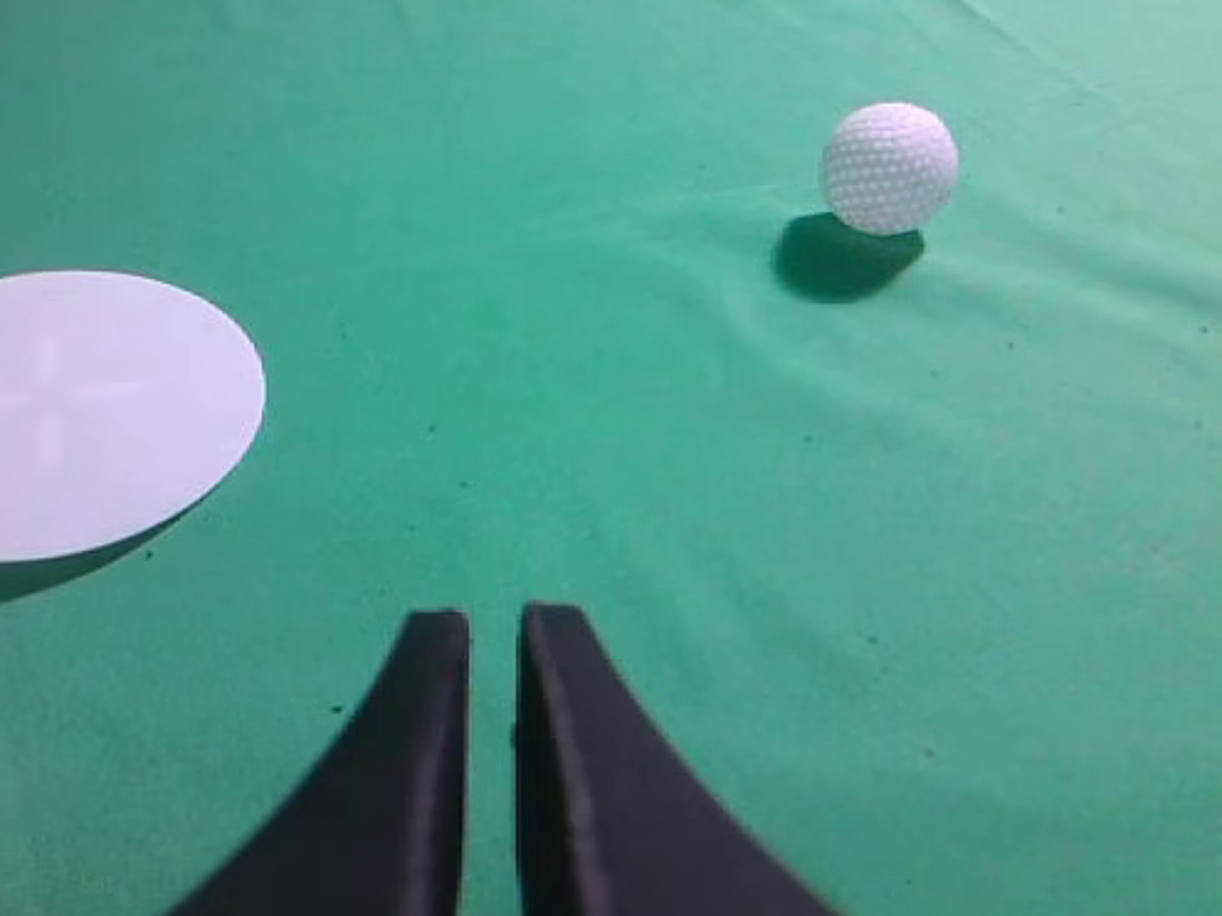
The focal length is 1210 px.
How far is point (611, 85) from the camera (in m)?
0.475
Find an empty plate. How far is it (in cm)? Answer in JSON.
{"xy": [38, 411], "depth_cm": 34.1}
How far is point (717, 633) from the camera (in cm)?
27.3
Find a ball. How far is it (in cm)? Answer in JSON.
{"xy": [887, 166], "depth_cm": 35.6}
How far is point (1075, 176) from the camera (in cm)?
40.0
